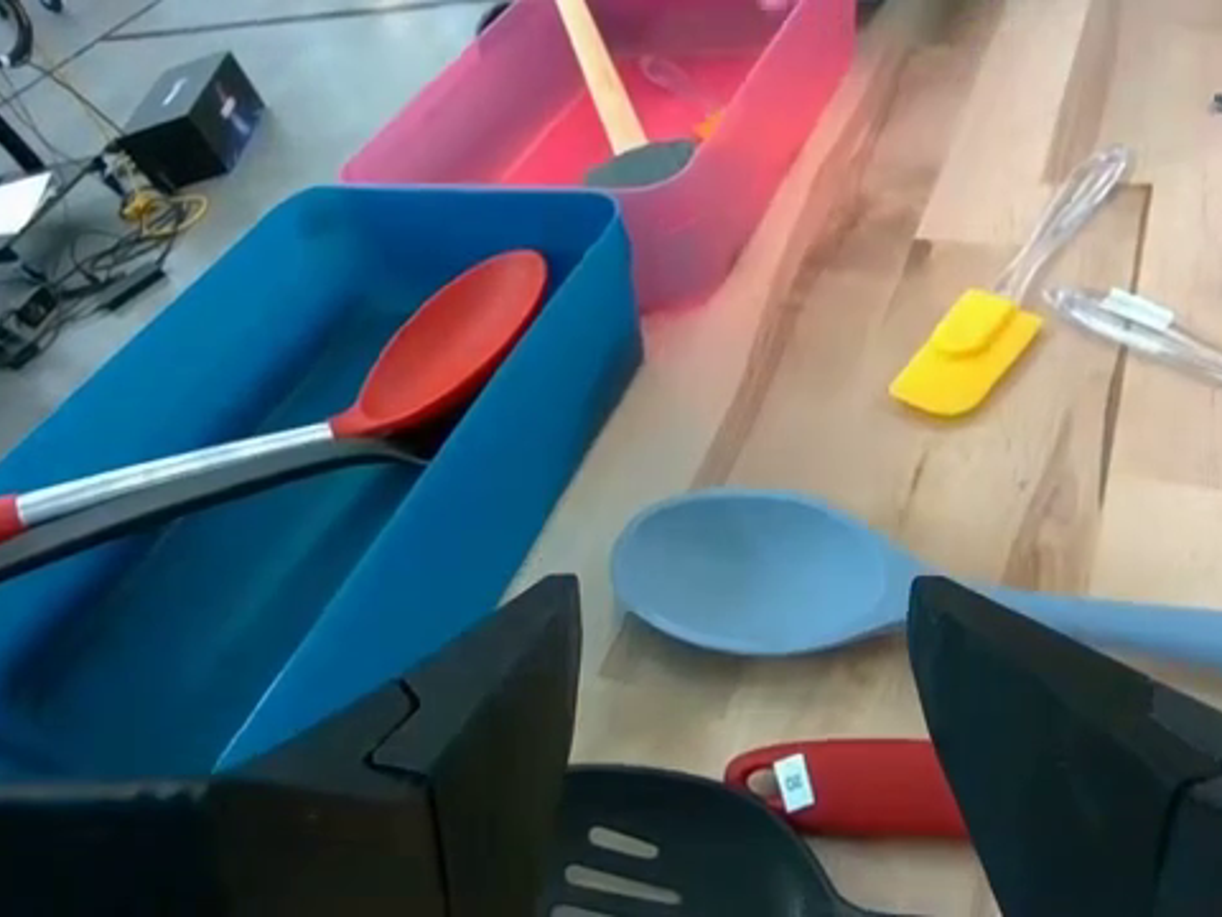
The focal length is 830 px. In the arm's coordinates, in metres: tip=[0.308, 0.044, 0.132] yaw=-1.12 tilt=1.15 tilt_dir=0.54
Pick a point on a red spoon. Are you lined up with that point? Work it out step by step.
Red spoon: pixel (456, 334)
Where the gripper would land if lowered vertically: (818, 899)
Offset right in the picture: about -0.118 m
Offset up in the picture: about 0.213 m
Picture right, in the arm's axes = (cos(yaw), sin(yaw)) = (cos(-1.12), sin(-1.12)) = (0.436, -0.900)
Picture up, in the arm's axes = (-sin(yaw), cos(yaw)) = (0.900, 0.436)
Move = offset right * picture right + offset up * picture up = -0.118 * (0.436, -0.900) + 0.213 * (0.900, 0.436) = (0.140, 0.199) m
New position = tip + move = (0.308, 0.044) + (0.140, 0.199) = (0.448, 0.243) m
Distance to move = sqrt(0.140^2 + 0.199^2) = 0.243 m
Lined up (within 0.02 m)? 0.243 >= 0.02, so no
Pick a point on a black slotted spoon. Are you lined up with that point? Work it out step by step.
Black slotted spoon: pixel (719, 864)
Where the gripper would land if lowered vertically: (818, 899)
Offset right in the picture: about -0.023 m
Offset up in the picture: about 0.010 m
Picture right, in the arm's axes = (cos(yaw), sin(yaw)) = (cos(-1.12), sin(-1.12)) = (0.436, -0.900)
Picture up, in the arm's axes = (-sin(yaw), cos(yaw)) = (0.900, 0.436)
Move = offset right * picture right + offset up * picture up = -0.023 * (0.436, -0.900) + 0.010 * (0.900, 0.436) = (-0.001, 0.025) m
New position = tip + move = (0.308, 0.044) + (-0.001, 0.025) = (0.307, 0.069) m
Distance to move = sqrt((-0.001)^2 + 0.025^2) = 0.025 m
Lined up (within 0.02 m)? 0.025 >= 0.02, so no
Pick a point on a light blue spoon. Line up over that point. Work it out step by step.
Light blue spoon: pixel (757, 574)
Where the gripper would land if lowered vertically: (818, 899)
Offset right in the picture: about -0.006 m
Offset up in the picture: about 0.091 m
Picture right, in the arm's axes = (cos(yaw), sin(yaw)) = (cos(-1.12), sin(-1.12)) = (0.436, -0.900)
Picture up, in the arm's axes = (-sin(yaw), cos(yaw)) = (0.900, 0.436)
Move = offset right * picture right + offset up * picture up = -0.006 * (0.436, -0.900) + 0.091 * (0.900, 0.436) = (0.079, 0.045) m
New position = tip + move = (0.308, 0.044) + (0.079, 0.045) = (0.387, 0.089) m
Distance to move = sqrt(0.079^2 + 0.045^2) = 0.091 m
Lined up to begin with (within 0.02 m)? 0.091 >= 0.02, so no
